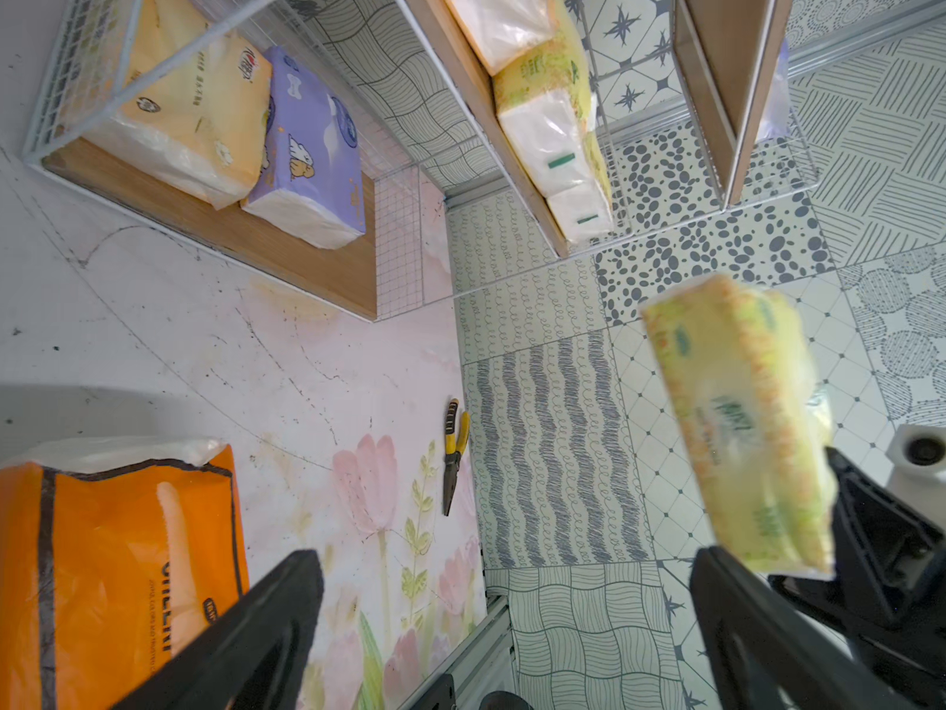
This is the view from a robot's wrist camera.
Prompt: How far away does the orange pack sit from the point where this was shot? Report lengths in meters. Answer in a sentence.
Response: The estimated depth of the orange pack from the camera is 0.170m.

Prompt: does the purple box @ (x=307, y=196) fall within 0.8m of gripper tips
Response: Yes.

Prompt: Which side of the fingers is the orange pack on, and how far over? Report lengths in meters. Answer in a sentence.
Response: The off-center distance of the orange pack from the gripper centerline is 0.173m to the left.

